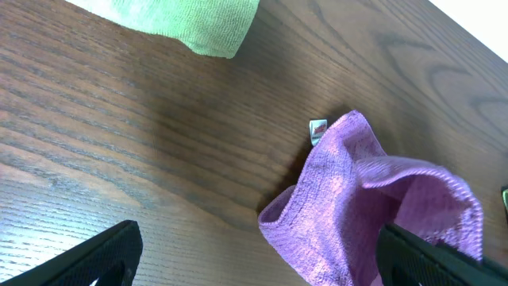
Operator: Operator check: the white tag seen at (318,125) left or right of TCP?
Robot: right
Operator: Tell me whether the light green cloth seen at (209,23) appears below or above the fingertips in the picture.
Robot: above
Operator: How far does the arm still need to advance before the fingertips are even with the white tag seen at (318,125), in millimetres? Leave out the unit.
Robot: 177
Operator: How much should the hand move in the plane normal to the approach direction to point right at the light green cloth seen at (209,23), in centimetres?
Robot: left 3.4 and up 6.8
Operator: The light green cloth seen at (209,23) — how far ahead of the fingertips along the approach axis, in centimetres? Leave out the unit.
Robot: 13.9
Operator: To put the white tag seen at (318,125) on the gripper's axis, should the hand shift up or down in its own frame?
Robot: down
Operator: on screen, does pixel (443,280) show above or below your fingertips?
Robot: below
